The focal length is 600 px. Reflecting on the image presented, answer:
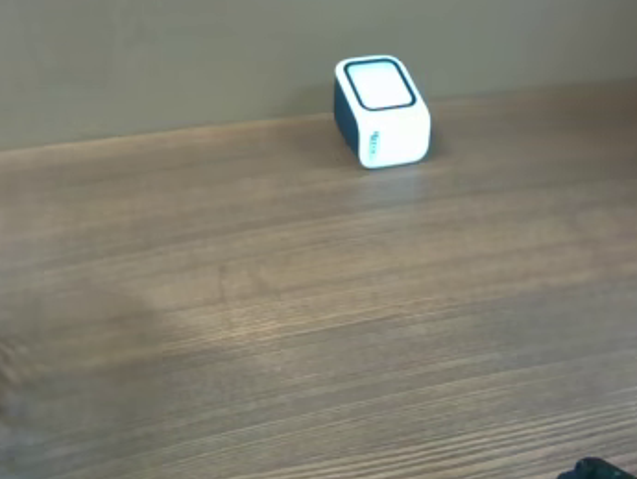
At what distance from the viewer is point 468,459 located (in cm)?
42.0

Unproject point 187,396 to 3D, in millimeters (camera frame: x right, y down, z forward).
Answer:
(-102, 121, 451)

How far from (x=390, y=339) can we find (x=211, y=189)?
284mm

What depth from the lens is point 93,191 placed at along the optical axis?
663 mm

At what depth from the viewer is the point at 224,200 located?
65.7 cm

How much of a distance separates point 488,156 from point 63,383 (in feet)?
1.79

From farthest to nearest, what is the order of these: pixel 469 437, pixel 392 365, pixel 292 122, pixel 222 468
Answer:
pixel 292 122 → pixel 392 365 → pixel 469 437 → pixel 222 468

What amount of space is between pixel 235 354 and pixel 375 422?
12.7 centimetres

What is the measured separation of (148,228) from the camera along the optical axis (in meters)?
0.61

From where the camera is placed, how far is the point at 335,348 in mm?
496

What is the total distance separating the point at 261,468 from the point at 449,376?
0.17 meters

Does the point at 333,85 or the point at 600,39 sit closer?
the point at 333,85

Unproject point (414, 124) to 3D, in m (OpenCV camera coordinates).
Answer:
(0.108, -0.130, 0.703)

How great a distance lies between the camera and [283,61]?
0.77 m

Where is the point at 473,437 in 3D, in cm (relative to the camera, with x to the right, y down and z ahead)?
(11.3, 14.5, 43.6)

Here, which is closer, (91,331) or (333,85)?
(91,331)

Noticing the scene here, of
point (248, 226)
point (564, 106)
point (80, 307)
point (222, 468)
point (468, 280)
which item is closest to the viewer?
point (222, 468)

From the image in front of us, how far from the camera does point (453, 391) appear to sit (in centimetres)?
46.7

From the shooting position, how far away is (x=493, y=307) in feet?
1.78

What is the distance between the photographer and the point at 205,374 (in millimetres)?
468

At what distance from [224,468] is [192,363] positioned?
3.98 inches

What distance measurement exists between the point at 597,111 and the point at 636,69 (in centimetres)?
15.4

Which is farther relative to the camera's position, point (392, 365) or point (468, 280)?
point (468, 280)
